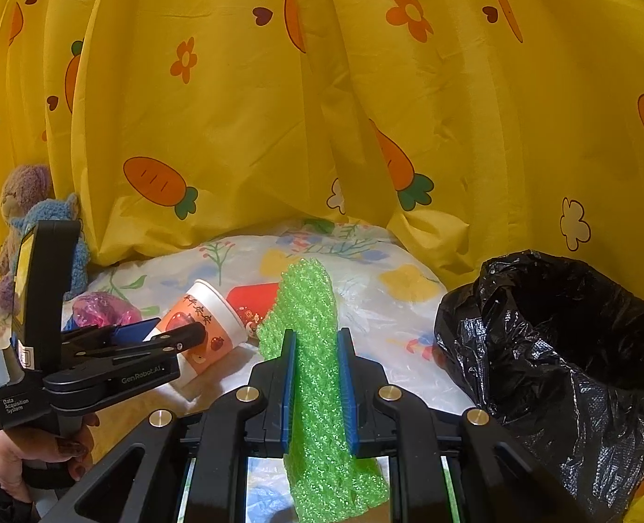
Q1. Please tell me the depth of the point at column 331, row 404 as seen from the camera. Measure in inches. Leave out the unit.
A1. 3.7

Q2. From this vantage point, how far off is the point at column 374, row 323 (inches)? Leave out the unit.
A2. 11.8

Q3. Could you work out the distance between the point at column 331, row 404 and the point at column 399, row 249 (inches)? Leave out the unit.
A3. 14.4

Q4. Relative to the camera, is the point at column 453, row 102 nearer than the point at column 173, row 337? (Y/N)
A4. N.

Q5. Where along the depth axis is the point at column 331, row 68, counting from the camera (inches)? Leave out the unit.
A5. 16.0

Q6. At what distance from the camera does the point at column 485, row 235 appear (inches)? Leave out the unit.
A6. 14.9

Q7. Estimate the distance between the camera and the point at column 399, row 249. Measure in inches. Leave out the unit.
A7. 17.1

